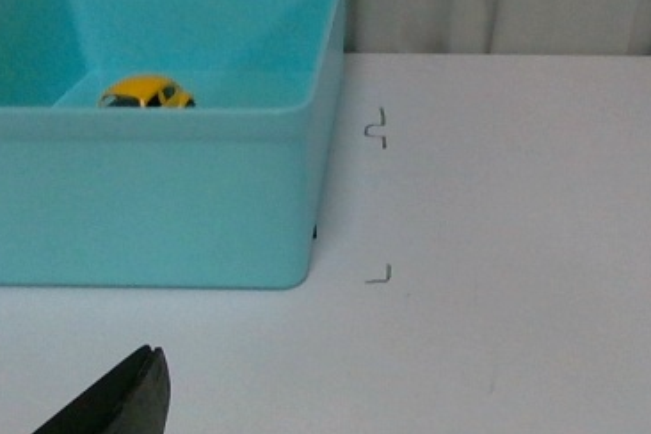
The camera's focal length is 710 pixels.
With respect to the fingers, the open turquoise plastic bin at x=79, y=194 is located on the left.
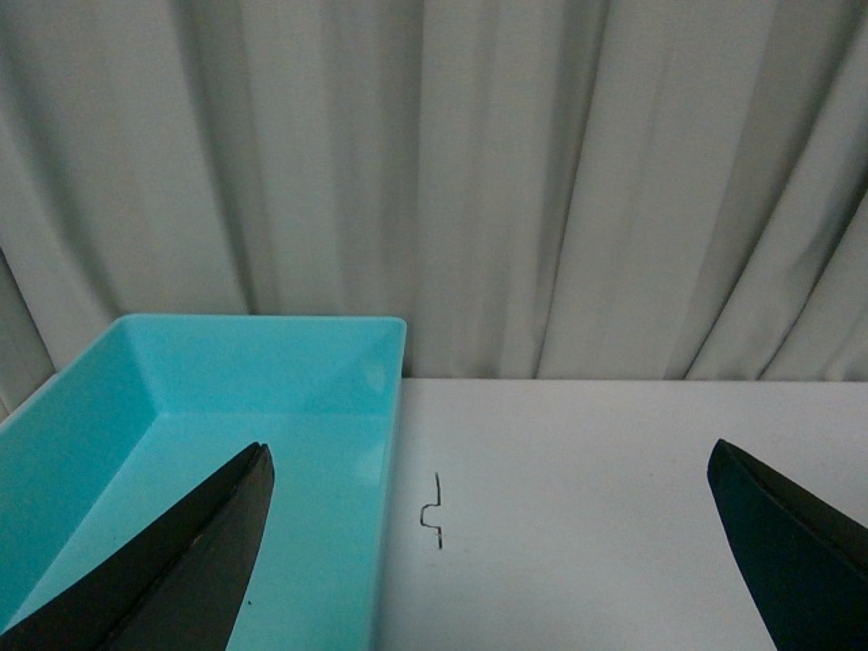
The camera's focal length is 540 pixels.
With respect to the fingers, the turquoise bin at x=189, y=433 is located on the left.
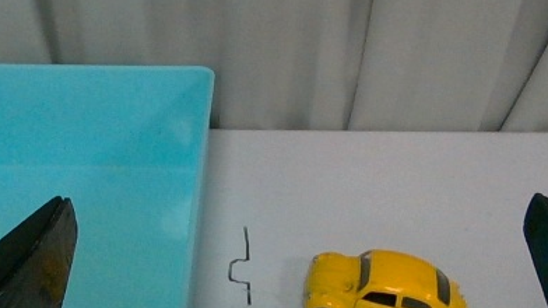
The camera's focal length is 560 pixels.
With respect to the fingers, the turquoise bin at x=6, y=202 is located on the left.
